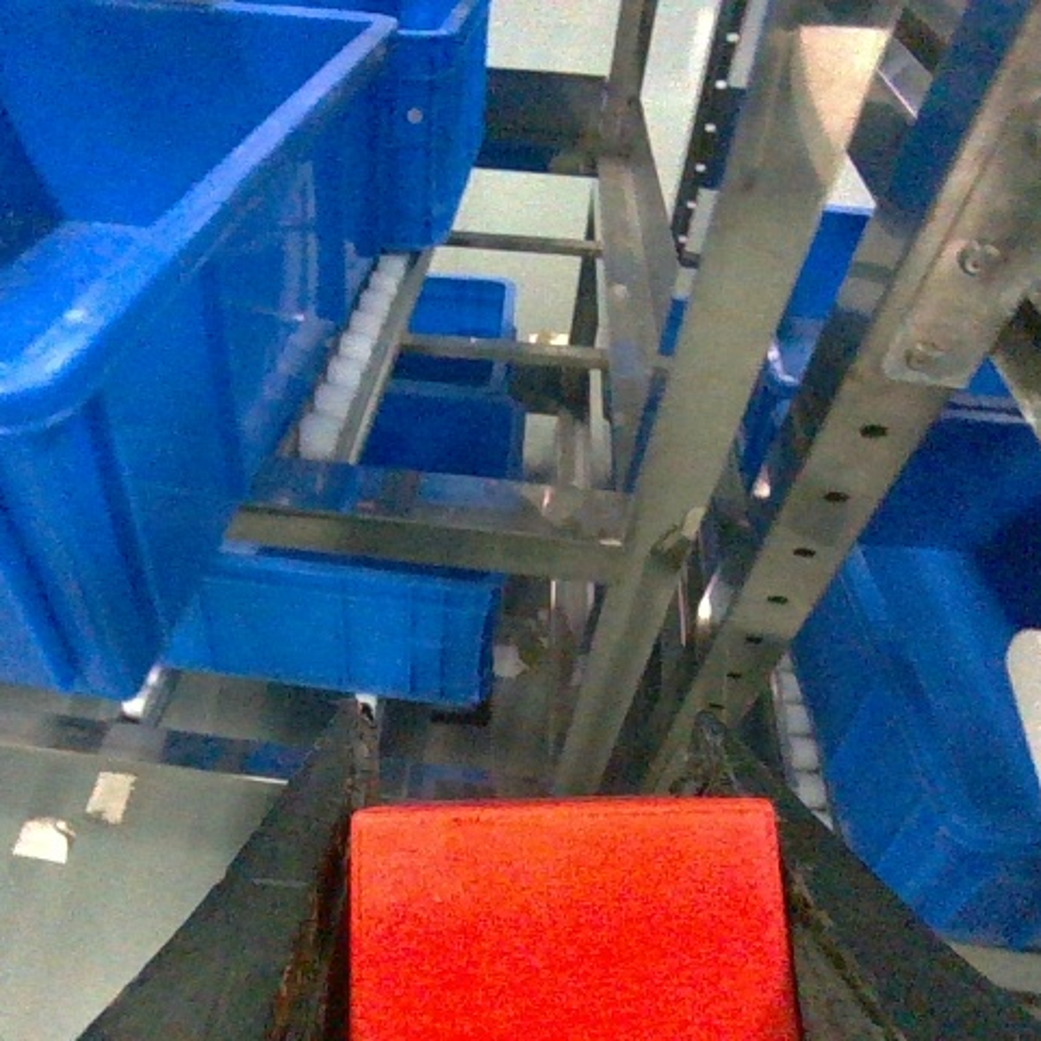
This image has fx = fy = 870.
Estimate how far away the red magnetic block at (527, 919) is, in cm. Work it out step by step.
True size: about 3.6 cm
Edges: (352, 919), (784, 919)
Apparent size = 784 - 352 = 432 px
Depth = focal length * true size / apparent size = 870 * 3.6 / 432 = 7.2 cm
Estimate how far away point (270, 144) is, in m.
0.39
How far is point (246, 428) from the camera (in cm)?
44.6
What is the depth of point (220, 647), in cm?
85.3
